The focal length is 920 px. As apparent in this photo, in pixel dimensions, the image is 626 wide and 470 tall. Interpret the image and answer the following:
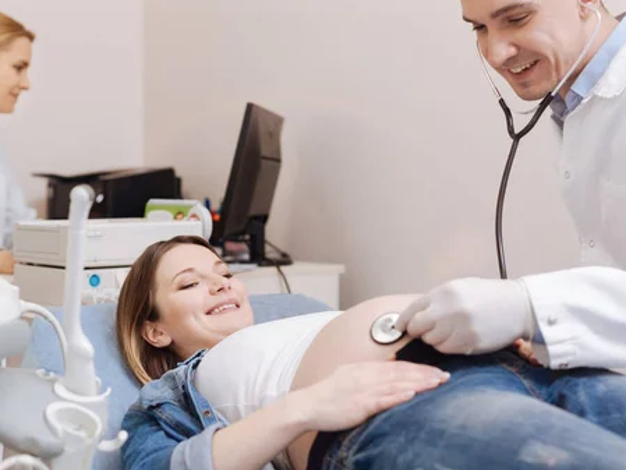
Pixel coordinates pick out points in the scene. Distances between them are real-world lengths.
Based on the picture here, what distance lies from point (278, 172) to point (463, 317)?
5.88 ft

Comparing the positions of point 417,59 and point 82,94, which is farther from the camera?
point 82,94

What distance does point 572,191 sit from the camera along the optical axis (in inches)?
55.5

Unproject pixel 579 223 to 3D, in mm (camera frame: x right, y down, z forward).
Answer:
(416, -17, 1432)

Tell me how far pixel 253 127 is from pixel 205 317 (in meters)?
1.07

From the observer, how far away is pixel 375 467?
0.97m

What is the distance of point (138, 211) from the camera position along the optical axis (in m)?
3.09

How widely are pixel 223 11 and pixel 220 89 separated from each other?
276mm

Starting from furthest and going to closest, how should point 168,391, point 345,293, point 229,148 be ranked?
point 229,148
point 345,293
point 168,391

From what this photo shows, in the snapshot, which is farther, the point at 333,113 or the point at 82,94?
the point at 82,94

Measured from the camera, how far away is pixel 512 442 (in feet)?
2.88

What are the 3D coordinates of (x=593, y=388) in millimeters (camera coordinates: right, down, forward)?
(334, 183, 1092)

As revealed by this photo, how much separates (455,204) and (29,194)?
1938 mm

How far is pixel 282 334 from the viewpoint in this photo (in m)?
1.33

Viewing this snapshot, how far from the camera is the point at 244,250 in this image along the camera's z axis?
8.80ft

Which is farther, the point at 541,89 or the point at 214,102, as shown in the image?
the point at 214,102

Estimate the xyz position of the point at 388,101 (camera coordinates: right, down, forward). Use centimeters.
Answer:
(21, -37, 253)

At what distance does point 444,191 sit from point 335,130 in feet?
1.62

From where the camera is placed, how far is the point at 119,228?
205 cm

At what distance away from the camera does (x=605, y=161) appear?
1341mm

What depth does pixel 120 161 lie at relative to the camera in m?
3.80

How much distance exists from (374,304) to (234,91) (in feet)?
6.83

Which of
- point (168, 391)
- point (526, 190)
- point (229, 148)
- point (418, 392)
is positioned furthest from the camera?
point (229, 148)
